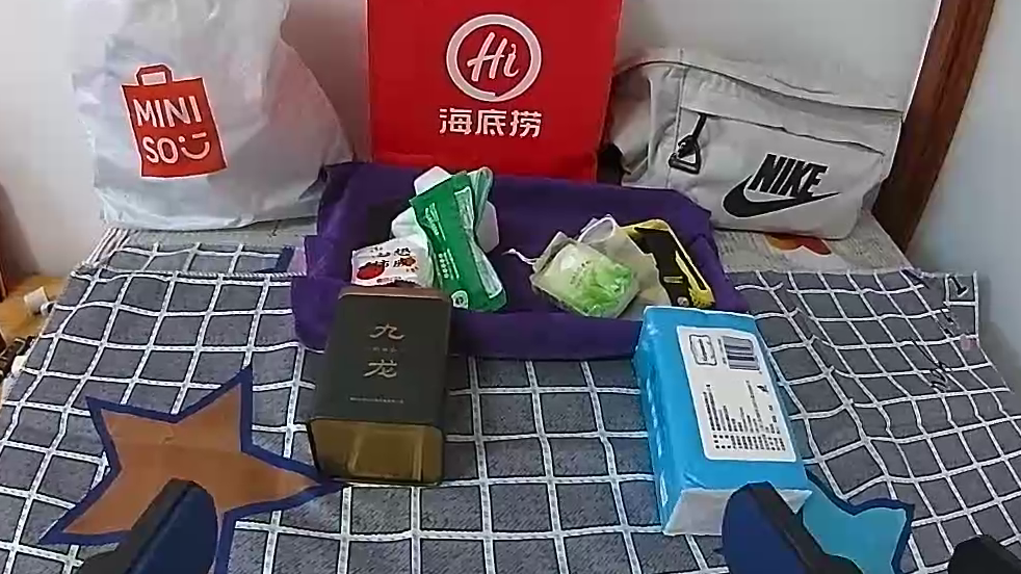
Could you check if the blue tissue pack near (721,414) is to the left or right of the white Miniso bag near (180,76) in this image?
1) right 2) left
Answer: 1
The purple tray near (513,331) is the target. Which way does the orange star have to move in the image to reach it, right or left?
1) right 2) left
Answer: 1
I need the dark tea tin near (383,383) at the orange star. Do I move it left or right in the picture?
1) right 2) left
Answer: 2
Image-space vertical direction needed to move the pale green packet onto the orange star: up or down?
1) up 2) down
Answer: 2
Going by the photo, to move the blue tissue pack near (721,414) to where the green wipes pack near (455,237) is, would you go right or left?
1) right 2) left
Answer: 2
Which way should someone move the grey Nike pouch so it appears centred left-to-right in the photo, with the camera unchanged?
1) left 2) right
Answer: 1
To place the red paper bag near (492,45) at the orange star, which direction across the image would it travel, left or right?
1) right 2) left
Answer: 2
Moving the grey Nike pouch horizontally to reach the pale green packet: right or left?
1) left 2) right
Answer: 1
